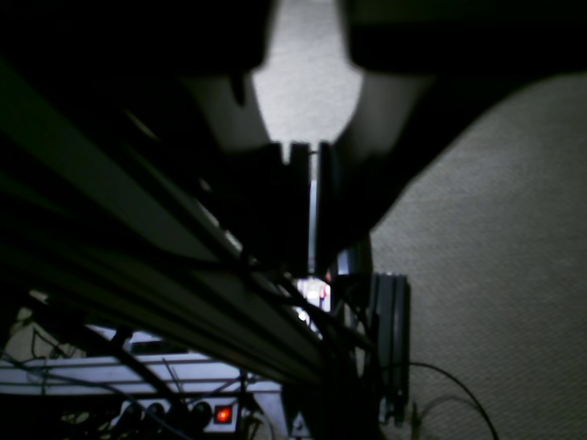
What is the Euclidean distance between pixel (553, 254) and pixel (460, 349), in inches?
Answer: 9.4 in
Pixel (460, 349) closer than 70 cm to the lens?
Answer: Yes
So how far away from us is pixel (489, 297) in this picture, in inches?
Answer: 21.5 in
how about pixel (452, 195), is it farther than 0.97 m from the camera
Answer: No
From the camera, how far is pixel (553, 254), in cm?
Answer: 55.6 cm
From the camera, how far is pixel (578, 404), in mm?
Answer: 446 mm
